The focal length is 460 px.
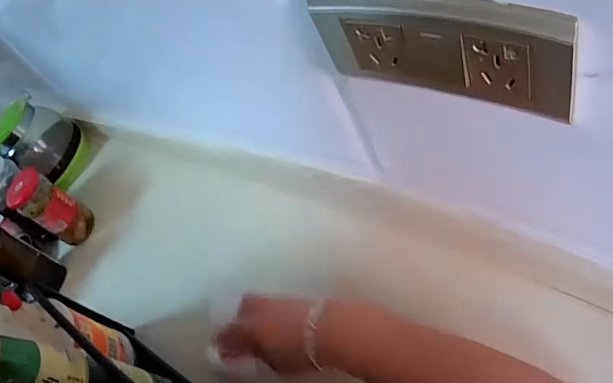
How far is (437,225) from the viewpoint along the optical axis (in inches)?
14.98

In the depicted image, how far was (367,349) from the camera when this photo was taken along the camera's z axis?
31.2cm

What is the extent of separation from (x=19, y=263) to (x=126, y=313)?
0.666 ft

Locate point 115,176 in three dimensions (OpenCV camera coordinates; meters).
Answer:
(-0.295, -0.031, 0.681)

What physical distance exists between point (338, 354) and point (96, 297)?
0.392 meters

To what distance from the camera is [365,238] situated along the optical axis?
1.373 feet

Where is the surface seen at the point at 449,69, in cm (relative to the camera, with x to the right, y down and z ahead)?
(8.0, -7.1, 24.7)

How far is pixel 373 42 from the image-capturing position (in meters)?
0.267

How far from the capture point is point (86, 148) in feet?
2.474

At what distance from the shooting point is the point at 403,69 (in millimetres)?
274

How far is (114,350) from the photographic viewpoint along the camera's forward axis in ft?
1.400

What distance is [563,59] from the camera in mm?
194

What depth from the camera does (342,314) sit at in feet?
1.123

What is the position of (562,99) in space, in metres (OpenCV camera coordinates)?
(0.133, -0.054, 0.215)
